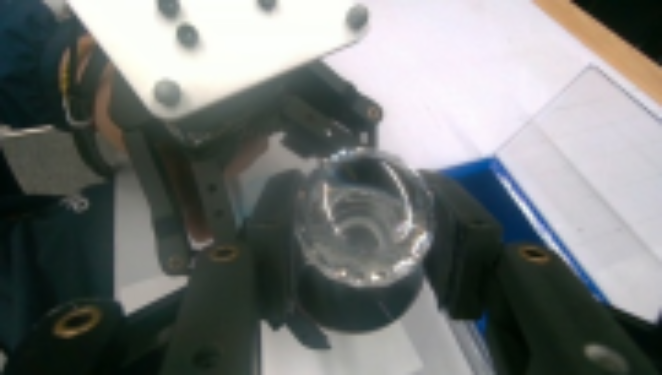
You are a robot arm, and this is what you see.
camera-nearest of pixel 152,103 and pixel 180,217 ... pixel 152,103
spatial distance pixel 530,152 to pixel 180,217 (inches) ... 11
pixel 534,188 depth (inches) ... 11
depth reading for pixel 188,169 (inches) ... 6
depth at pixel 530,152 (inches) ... 11
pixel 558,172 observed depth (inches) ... 11
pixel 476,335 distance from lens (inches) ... 8
